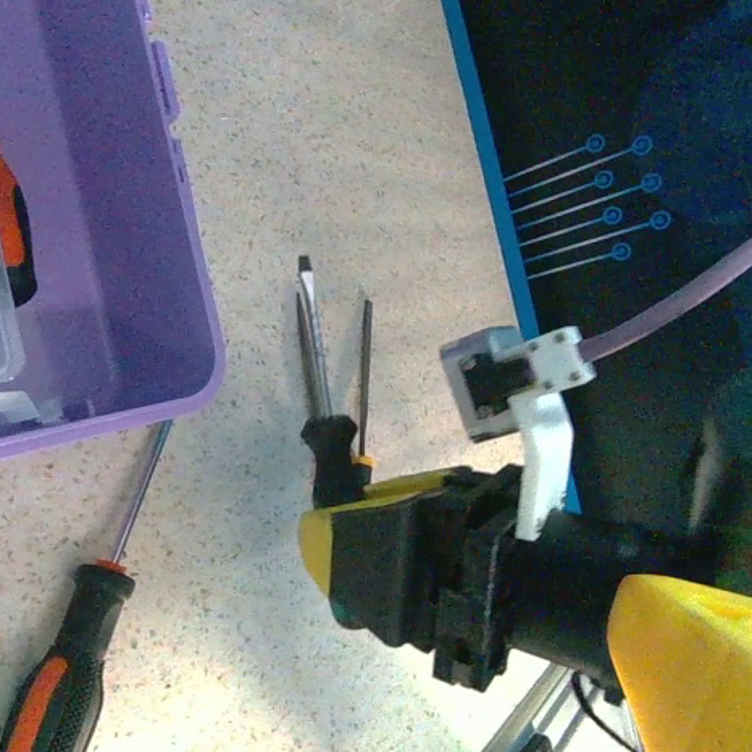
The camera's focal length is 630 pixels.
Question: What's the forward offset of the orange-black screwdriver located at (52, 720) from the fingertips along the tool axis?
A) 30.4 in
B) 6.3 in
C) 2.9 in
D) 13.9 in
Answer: C) 2.9 in

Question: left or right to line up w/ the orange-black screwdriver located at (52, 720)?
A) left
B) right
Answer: A) left

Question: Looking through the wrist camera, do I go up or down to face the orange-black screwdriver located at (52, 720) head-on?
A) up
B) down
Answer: B) down

